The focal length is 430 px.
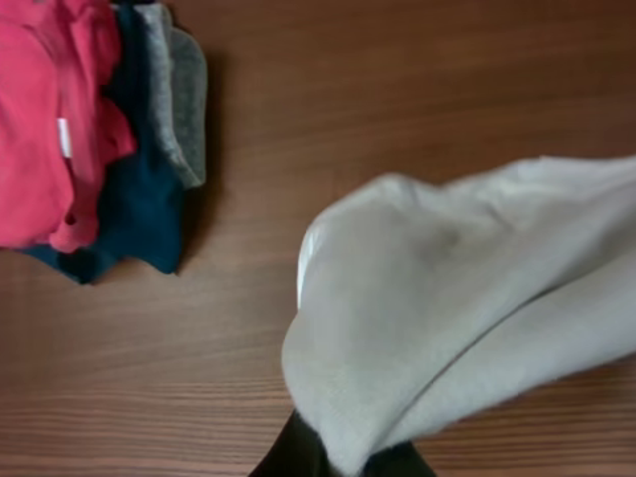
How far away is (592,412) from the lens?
39.4 centimetres

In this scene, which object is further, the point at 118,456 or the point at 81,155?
the point at 118,456

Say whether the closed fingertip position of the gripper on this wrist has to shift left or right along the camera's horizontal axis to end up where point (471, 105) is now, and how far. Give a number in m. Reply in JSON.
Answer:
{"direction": "right", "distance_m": 0.164}

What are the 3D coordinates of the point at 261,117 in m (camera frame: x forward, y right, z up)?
(0.507, -0.065, 0.142)

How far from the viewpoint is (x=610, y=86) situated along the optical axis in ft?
1.45

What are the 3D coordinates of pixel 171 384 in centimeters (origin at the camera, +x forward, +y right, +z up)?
(47.4, -15.7, -15.8)

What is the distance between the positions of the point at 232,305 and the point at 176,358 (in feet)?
0.27

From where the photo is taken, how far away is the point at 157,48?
44.8 cm

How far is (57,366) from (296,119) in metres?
0.39

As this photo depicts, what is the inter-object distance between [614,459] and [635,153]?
308 mm

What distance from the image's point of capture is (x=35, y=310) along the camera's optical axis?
0.52m

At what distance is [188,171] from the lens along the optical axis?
0.46 m

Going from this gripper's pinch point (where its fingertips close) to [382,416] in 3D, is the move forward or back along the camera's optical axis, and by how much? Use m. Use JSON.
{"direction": "back", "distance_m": 0.025}

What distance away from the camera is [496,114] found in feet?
1.50

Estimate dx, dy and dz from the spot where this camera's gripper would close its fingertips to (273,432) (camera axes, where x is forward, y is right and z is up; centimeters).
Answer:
(35.1, -5.1, -16.6)

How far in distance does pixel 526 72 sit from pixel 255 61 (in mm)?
314

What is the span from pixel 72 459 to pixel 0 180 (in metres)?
0.30

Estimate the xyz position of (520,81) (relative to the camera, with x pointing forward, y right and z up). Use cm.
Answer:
(46.0, 22.4, 17.5)

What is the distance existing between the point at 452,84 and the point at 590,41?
159 mm

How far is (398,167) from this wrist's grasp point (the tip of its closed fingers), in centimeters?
39.9

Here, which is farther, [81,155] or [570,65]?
[570,65]

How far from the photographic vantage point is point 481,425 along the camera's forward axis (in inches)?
16.17

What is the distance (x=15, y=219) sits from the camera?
1.318ft

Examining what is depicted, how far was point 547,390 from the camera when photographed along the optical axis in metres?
0.41

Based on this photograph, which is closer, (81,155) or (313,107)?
(81,155)
